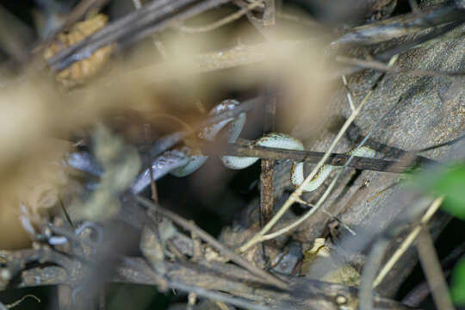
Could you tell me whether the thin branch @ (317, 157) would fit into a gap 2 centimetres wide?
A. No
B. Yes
B
